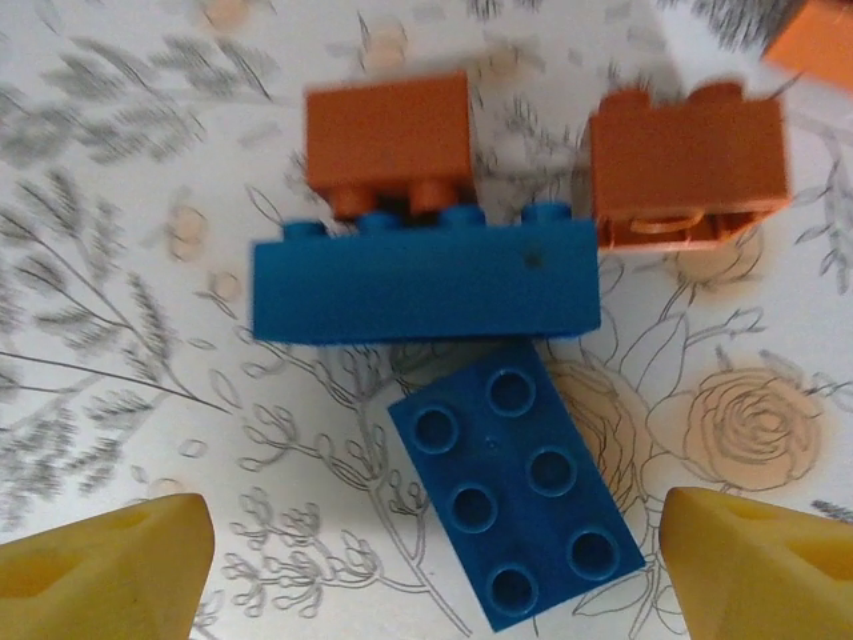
If detections are sorted by top-left-origin y in ascending order, which comes first, the square four-stud orange-brown brick at pixel 392,139 or the blue lego at pixel 528,514?
Answer:
The square four-stud orange-brown brick
If this photo were flipped vertically, top to bottom, would the blue lego at pixel 528,514 be on the left or right side of the square four-stud orange-brown brick at pixel 392,139?
Answer:
Right
In the camera image, which way should you move to go from the blue lego at pixel 528,514 toward the square four-stud orange-brown brick at pixel 392,139, left or right?
Answer:
Left
